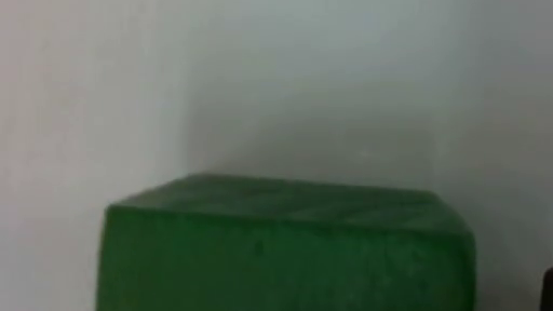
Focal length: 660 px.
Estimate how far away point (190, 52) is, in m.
0.14
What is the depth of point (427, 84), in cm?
13.4
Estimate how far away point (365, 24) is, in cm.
13.5
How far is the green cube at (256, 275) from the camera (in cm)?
8.6
